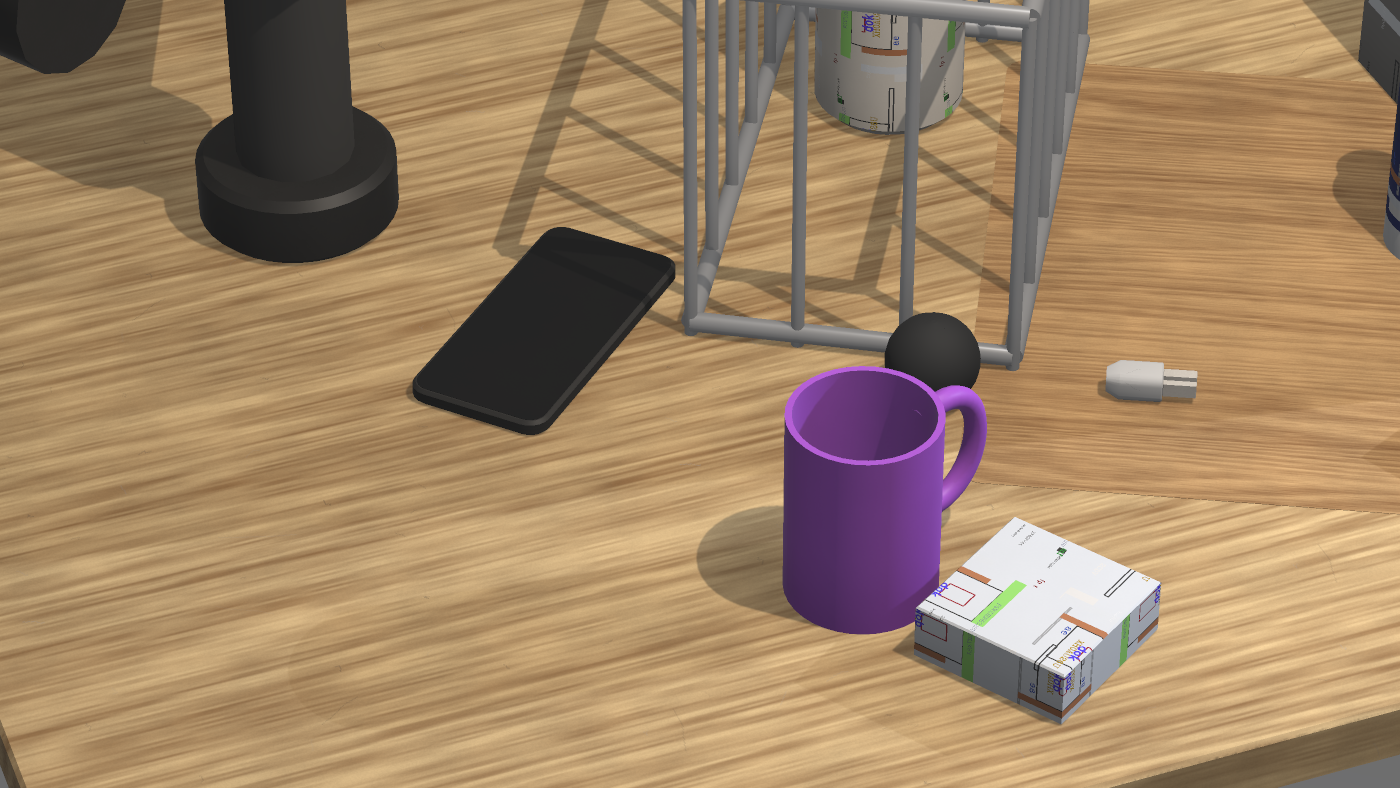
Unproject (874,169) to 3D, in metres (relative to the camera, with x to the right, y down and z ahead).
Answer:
(0.084, -0.108, 2.157)

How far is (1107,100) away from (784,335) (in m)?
0.257

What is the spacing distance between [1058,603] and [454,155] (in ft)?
1.486

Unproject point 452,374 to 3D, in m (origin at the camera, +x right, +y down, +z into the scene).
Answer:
(-0.111, -0.009, 2.016)

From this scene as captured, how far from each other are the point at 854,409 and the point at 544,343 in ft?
0.646

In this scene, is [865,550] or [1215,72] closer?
[865,550]

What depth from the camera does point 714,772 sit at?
1.820 meters

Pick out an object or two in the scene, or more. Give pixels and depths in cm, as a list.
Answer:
- plug (1148, 381): 200.3 cm
- mug (870, 494): 184.1 cm

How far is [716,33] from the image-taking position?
201.4cm

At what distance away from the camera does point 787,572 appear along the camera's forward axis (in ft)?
6.221

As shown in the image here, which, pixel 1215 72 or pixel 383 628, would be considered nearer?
pixel 383 628

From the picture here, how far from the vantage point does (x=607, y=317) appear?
2.050 meters

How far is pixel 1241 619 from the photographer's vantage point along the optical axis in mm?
1894

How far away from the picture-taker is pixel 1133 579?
1873mm

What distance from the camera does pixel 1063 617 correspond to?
1854 mm

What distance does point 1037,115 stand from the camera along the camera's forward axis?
2008mm

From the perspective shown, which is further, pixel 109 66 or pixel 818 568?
pixel 109 66

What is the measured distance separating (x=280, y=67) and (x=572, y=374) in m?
0.197
